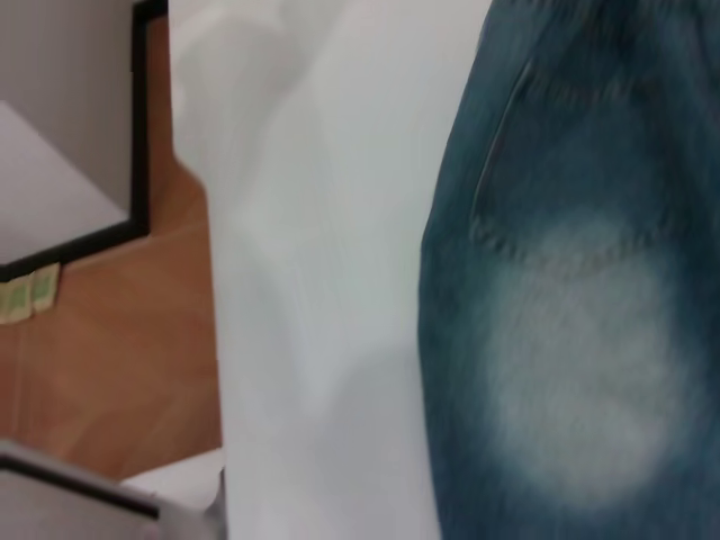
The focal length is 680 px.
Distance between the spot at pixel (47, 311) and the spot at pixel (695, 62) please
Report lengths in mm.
Close to 1446 mm.

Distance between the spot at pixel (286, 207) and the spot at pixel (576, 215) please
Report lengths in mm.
Close to 190 mm.

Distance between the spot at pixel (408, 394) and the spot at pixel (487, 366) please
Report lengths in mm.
Close to 45 mm.

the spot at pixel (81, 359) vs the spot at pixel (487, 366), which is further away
The spot at pixel (81, 359) lies farther out.

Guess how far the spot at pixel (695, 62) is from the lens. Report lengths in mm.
I'd estimate 374 mm.

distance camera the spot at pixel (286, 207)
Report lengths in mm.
Somewhere near 462 mm.

